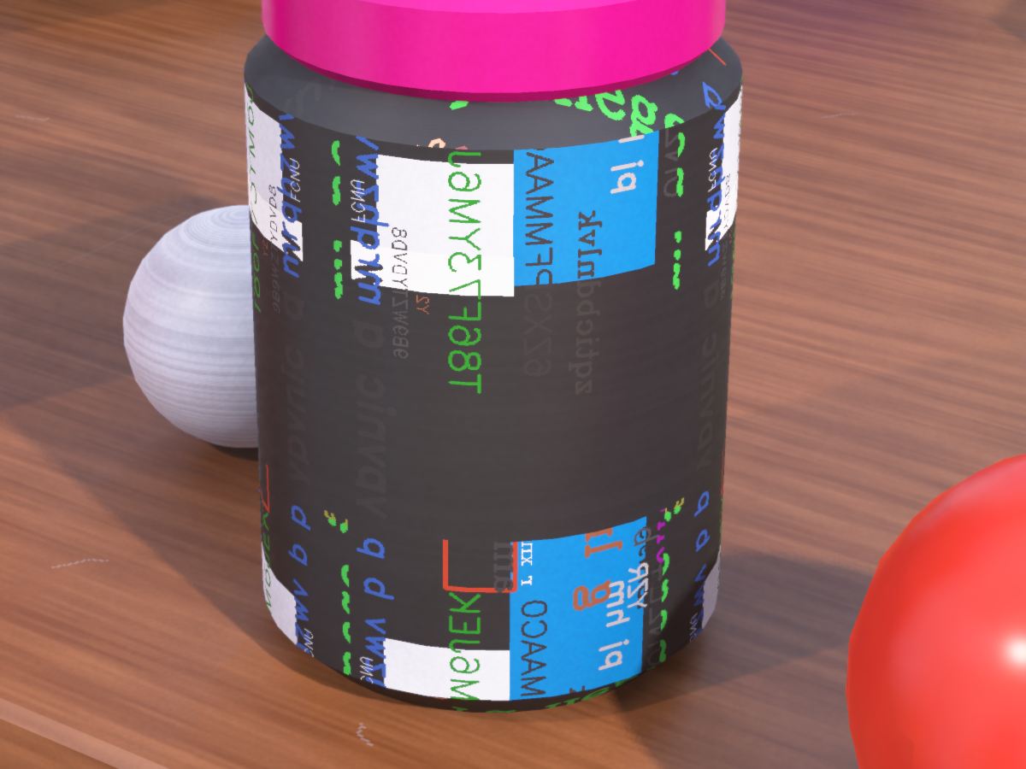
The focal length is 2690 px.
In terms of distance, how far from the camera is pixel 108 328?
0.527 metres

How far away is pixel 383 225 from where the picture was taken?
36.5 cm

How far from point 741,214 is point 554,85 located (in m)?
0.230

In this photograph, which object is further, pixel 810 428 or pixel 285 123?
pixel 810 428

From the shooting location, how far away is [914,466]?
1.561ft

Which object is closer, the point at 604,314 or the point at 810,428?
the point at 604,314

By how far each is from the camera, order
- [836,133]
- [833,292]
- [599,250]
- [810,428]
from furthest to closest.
[836,133]
[833,292]
[810,428]
[599,250]

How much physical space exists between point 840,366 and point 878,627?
0.176 metres

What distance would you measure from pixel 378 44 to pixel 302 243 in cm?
3.3

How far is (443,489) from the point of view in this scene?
0.380 m

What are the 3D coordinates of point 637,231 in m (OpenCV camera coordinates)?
(0.017, -0.021, 0.369)

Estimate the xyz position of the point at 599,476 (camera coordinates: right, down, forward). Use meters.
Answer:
(0.012, 0.013, 0.382)

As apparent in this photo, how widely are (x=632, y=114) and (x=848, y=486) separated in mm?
126

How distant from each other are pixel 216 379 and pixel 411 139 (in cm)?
11.0

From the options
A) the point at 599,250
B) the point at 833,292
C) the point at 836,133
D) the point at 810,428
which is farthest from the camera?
the point at 836,133

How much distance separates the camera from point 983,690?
325mm

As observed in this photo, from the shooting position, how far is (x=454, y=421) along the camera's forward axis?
375 mm

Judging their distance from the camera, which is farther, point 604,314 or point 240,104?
point 240,104

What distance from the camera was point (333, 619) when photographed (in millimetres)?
398

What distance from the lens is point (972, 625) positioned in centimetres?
32.8

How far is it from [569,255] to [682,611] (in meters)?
0.067

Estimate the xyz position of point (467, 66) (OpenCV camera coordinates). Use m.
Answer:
(-0.006, -0.042, 0.355)

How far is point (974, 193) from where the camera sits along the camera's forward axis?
595 mm
